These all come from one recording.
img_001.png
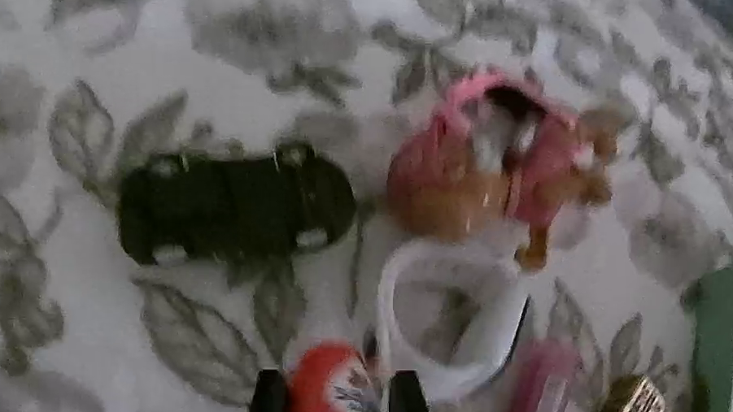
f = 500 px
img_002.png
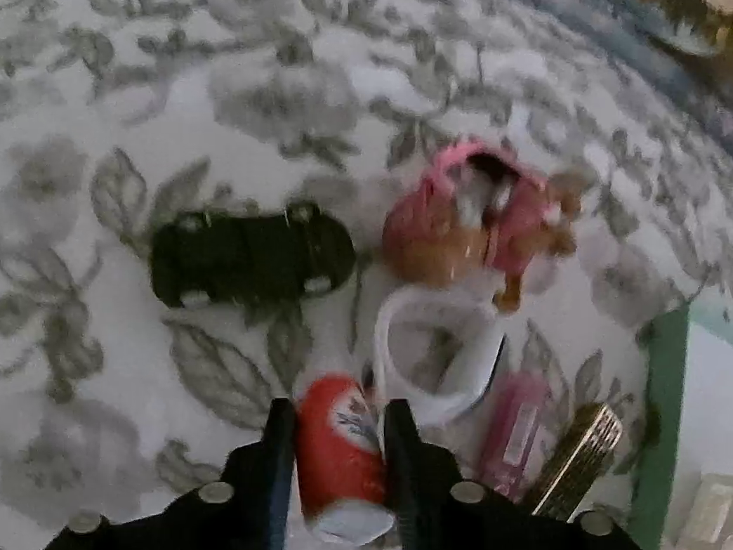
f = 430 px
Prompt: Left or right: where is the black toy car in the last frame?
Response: left

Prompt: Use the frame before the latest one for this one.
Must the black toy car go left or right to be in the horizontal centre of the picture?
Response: right

